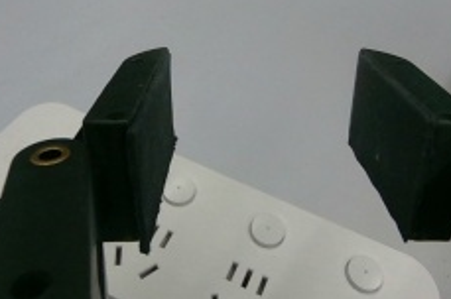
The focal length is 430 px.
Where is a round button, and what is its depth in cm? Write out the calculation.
Location: (363, 272)
Opposite edges: (350, 260), (377, 287)
Size in the image = √((377 − 350)² + (287 − 260)²) = 38 px
Actual size ≈ 1.4 cm
Depth = focal length × actual size ÷ size in the image = 430 × 1.4 ÷ 38 = 15.8 cm
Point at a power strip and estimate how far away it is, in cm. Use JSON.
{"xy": [253, 270], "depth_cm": 16.8}
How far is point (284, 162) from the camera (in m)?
0.24
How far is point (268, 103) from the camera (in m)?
0.27
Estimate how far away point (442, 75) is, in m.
0.30
